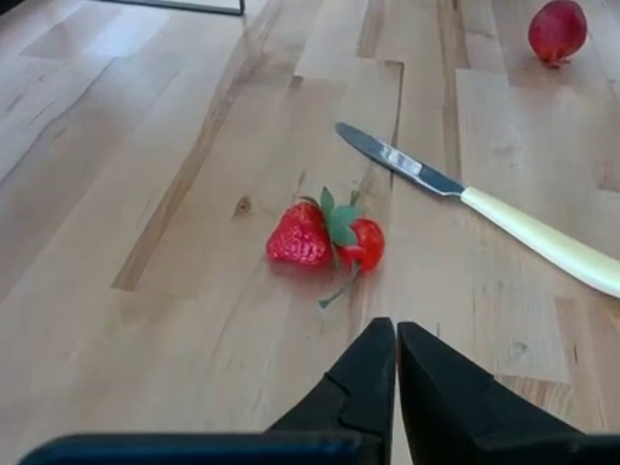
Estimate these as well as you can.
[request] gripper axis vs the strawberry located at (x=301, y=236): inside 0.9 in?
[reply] no
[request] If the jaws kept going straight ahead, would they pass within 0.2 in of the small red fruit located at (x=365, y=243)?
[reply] no
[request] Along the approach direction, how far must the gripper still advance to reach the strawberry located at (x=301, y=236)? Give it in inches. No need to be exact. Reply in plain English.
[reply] The strawberry located at (x=301, y=236) is 5 in ahead.
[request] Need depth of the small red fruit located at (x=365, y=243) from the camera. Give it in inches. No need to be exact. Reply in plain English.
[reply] It's about 9 in away.
